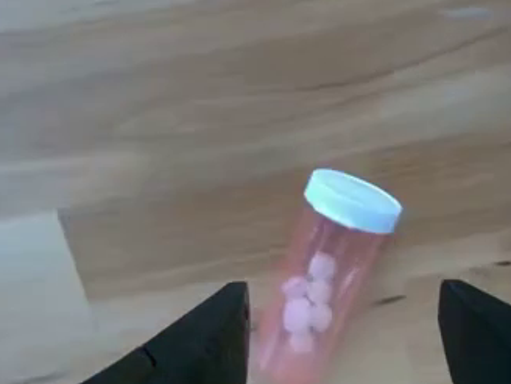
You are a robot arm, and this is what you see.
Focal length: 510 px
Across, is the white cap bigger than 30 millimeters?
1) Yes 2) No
2) No
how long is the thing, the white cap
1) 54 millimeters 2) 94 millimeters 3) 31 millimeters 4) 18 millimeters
3) 31 millimeters
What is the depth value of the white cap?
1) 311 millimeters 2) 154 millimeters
2) 154 millimeters
